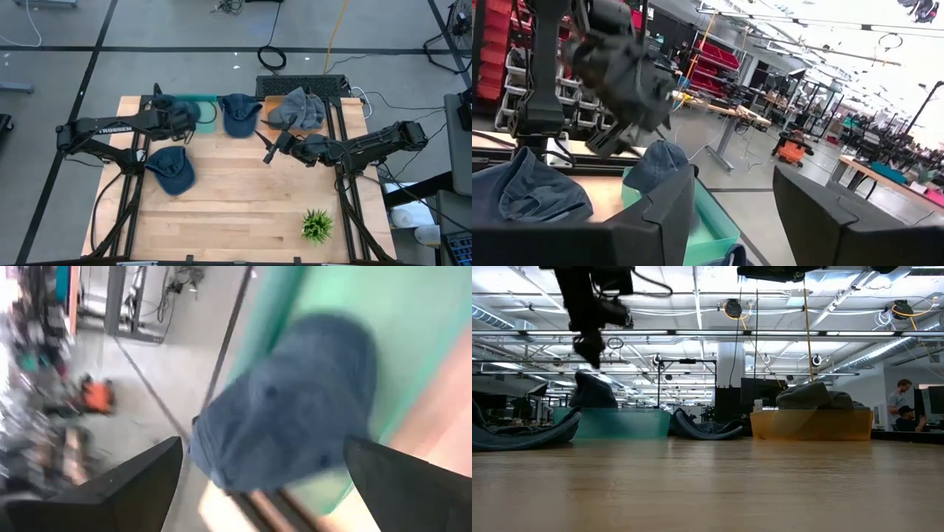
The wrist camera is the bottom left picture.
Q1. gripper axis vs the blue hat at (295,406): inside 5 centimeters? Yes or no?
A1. Yes

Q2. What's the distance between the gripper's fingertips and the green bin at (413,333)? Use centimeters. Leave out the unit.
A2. 19.6

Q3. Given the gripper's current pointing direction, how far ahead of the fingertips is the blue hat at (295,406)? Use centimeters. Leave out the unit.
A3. 5.2

